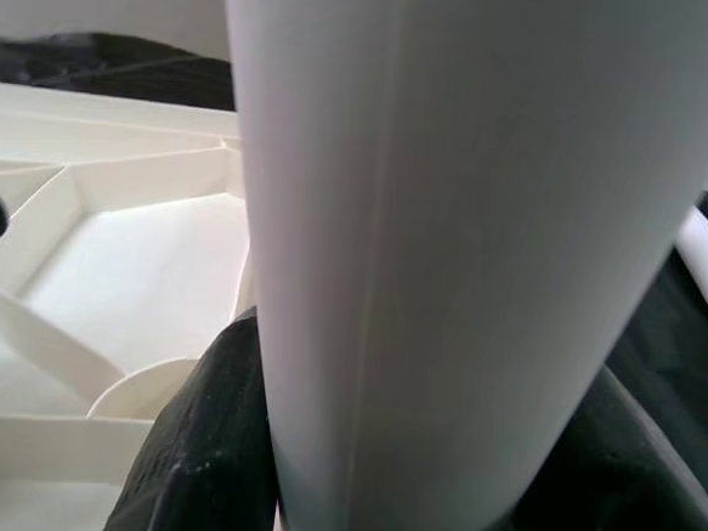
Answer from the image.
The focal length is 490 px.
What's the camera's distance to the spot at (340, 205), in centimeters? 4.7
Tell me the distance between the spot at (550, 184) and the spot at (634, 414). In centimeters, please. 3.7
Using depth, how far is the spot at (701, 101) from the spot at (340, 205), in centimeters? 3.3
the depth at the spot at (617, 405), in centimeters? 6.3
Distance of the spot at (701, 101) from the lens, in centimeters? 4.3
Which is closer: the spot at (550, 184), the spot at (273, 513)? spot at (550, 184)
What's the spatial distance between the spot at (244, 406) and the spot at (273, 513), in centimeters? 1.7
